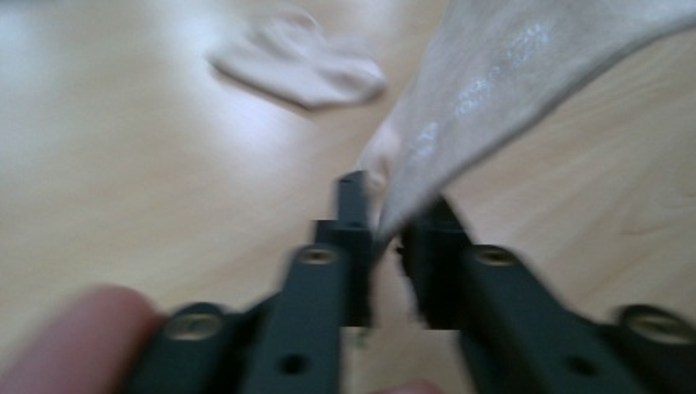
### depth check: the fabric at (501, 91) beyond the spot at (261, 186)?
no

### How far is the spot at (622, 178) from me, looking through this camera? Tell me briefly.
7.2 inches.

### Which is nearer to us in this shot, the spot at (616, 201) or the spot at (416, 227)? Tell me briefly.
Closer: the spot at (416, 227)

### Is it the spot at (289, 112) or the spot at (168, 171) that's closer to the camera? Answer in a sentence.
The nearer one is the spot at (168, 171).

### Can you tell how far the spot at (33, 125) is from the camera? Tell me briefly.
About 8.5 inches from the camera.

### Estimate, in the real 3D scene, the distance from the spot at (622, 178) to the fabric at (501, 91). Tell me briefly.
approx 5.9 inches

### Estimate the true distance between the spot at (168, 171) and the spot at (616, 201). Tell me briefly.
About 9.0 inches.

